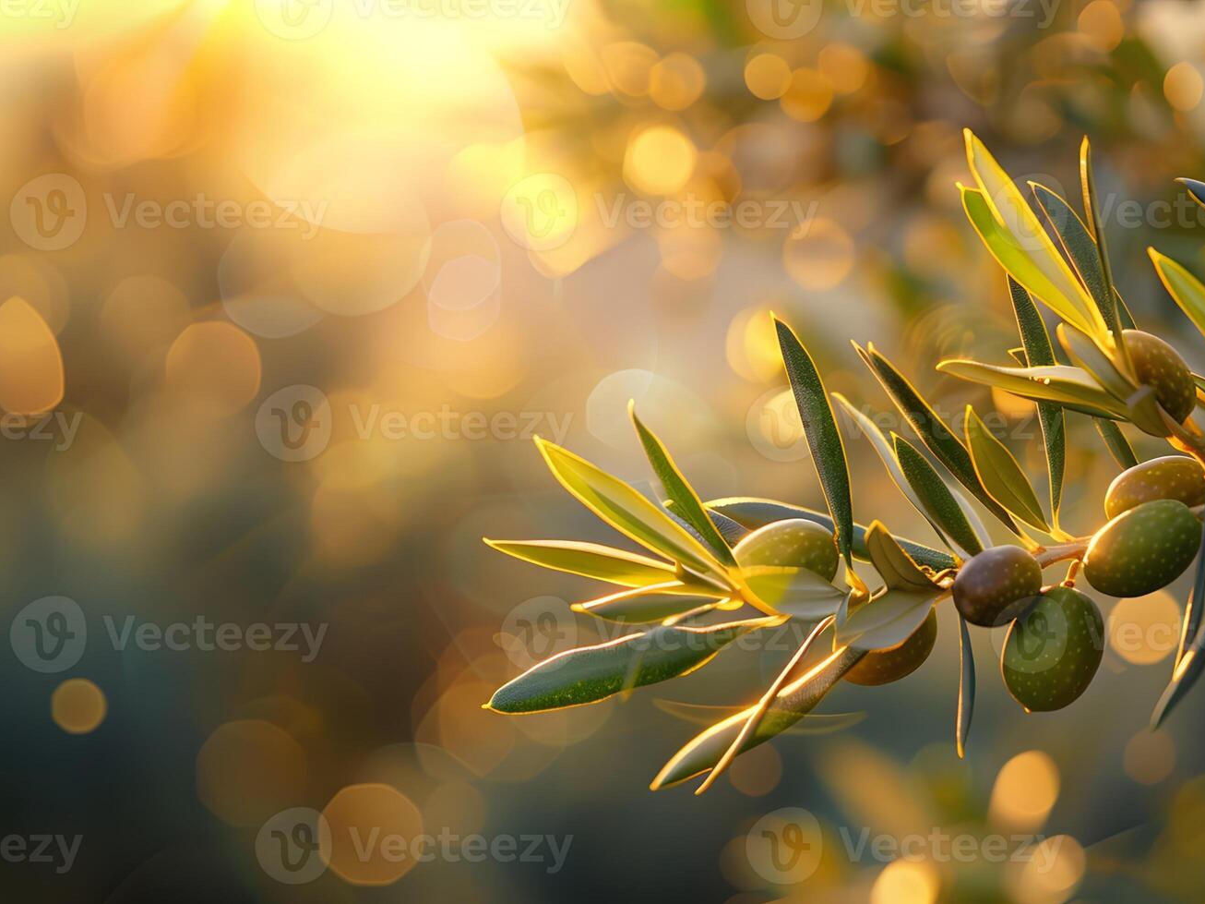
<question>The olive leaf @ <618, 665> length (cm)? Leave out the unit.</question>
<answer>5.0</answer>
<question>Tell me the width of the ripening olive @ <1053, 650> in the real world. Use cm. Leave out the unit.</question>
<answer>1.6</answer>
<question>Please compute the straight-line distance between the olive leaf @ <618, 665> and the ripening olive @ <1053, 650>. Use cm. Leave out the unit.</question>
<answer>7.5</answer>
